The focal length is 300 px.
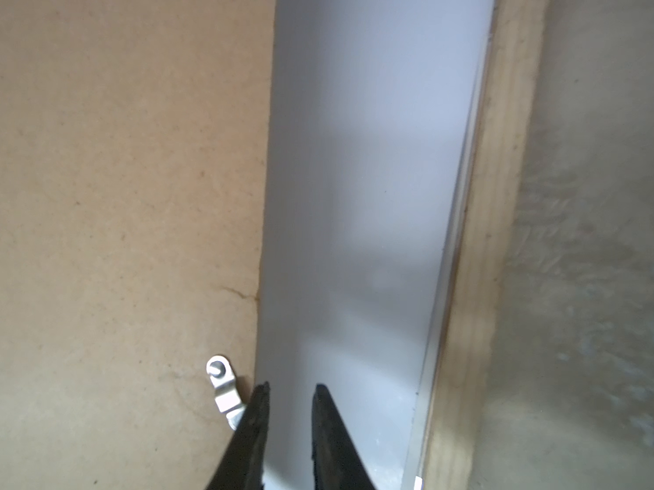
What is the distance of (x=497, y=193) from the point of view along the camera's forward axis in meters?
0.135

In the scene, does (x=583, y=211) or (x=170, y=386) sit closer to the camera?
(x=170, y=386)

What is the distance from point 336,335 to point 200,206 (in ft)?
0.315

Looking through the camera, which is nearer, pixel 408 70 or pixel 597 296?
pixel 597 296

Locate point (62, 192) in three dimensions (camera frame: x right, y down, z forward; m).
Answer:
(-0.086, -0.016, 0.086)

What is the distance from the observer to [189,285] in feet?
0.306

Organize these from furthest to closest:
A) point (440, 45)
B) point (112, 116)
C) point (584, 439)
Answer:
point (440, 45)
point (584, 439)
point (112, 116)

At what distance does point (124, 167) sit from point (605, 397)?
0.183 meters

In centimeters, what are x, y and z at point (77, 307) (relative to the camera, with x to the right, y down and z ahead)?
(-8.5, 2.0, 9.1)

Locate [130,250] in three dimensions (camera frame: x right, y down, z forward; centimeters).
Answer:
(-6.5, 0.2, 9.1)

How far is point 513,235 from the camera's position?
5.24 inches

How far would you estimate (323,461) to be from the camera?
7.5cm

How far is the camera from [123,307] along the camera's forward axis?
0.302 feet

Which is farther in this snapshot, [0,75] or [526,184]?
[526,184]

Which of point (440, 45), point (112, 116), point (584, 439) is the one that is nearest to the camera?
point (112, 116)

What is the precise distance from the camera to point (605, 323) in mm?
122

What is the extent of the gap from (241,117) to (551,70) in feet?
0.419

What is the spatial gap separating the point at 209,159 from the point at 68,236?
5.3 cm

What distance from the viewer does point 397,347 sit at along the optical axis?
14.6cm

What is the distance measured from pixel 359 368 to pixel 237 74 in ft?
0.430

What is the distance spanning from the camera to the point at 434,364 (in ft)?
0.460

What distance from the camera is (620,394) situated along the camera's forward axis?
0.393ft

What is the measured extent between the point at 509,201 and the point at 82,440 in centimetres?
18.3
